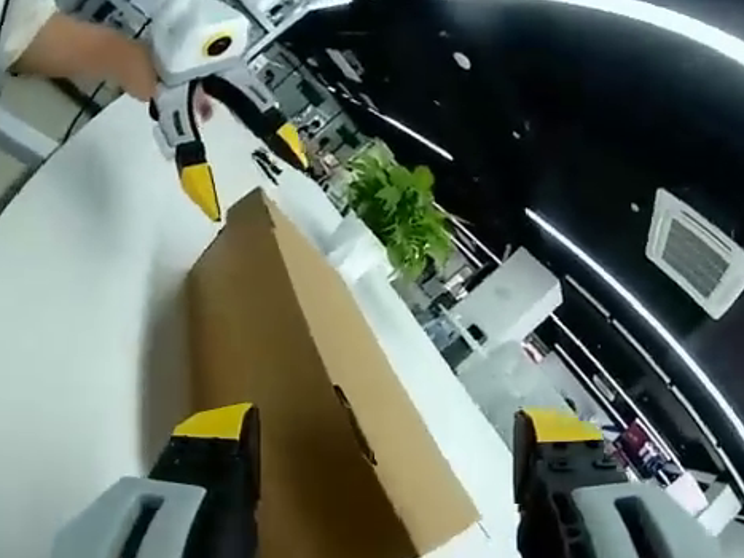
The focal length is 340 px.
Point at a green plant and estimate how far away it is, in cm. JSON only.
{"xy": [389, 195], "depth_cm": 76.4}
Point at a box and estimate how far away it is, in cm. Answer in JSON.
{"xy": [360, 495], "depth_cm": 10.3}
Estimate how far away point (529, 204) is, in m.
4.21
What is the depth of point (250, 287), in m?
0.21
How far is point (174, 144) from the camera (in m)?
0.22
